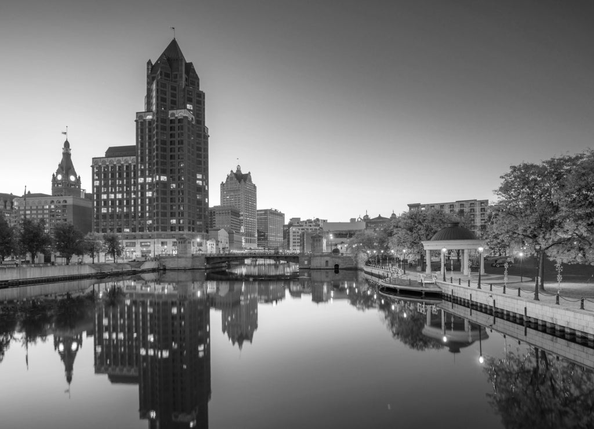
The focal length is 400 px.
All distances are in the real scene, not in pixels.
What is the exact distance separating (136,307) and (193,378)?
1407 inches

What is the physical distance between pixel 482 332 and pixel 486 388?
14113 millimetres

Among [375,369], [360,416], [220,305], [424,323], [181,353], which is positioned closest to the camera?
[360,416]

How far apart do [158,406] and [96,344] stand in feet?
58.4

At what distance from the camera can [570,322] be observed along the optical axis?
30.2 meters

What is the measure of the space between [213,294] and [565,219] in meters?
58.4

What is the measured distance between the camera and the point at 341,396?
73.2ft

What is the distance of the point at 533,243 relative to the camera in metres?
43.8

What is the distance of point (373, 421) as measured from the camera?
62.6ft

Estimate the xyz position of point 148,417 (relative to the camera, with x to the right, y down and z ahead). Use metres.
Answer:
(-7.52, 10.31, 20.38)

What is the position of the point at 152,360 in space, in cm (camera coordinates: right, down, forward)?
(-1105, 1118, 3078)

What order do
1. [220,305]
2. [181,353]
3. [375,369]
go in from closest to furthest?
[375,369] < [181,353] < [220,305]

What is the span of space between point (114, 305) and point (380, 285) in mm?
44711

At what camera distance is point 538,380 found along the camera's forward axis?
2378cm

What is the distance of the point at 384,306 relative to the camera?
178 ft

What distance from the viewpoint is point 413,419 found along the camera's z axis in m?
19.3

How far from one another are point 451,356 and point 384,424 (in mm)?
13413

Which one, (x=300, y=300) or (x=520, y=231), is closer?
(x=520, y=231)

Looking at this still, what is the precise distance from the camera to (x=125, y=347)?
34.8 m

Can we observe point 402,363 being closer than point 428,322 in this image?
Yes

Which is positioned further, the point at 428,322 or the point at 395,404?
the point at 428,322

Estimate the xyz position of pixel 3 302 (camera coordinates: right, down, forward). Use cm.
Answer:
(-4480, 1343, 6138)

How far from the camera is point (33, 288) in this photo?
7988 cm
